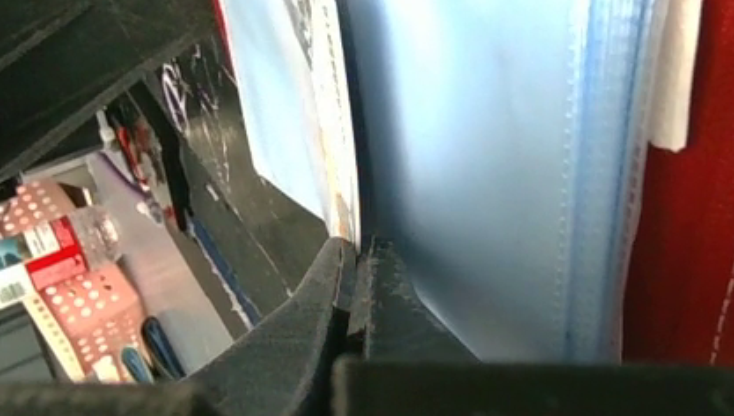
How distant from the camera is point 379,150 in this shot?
138 mm

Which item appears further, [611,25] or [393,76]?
[393,76]

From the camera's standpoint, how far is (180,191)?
390 millimetres

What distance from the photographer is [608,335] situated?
0.101 meters

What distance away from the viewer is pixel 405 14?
115 millimetres

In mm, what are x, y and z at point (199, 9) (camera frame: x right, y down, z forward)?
(-44, -53, 201)

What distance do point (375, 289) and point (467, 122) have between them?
0.028 m

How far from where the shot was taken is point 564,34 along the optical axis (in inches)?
3.36

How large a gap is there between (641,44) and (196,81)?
0.227m

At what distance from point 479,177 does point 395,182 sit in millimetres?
28

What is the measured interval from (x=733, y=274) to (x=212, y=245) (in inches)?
12.49

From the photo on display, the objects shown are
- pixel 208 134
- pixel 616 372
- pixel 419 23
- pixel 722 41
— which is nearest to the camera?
pixel 616 372

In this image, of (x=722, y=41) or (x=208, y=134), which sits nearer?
(x=722, y=41)

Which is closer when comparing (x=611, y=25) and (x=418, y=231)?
(x=611, y=25)

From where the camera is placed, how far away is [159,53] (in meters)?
0.204

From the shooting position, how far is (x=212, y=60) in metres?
0.255

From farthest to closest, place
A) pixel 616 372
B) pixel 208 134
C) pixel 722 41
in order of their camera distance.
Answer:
1. pixel 208 134
2. pixel 722 41
3. pixel 616 372

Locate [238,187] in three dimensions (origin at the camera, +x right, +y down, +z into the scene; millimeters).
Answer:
(-48, -8, 287)

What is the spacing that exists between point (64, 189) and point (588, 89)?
783 millimetres

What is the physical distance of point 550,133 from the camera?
0.307 ft

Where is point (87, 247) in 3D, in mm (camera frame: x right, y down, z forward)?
(-278, 38, 776)

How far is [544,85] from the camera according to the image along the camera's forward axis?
0.092 metres
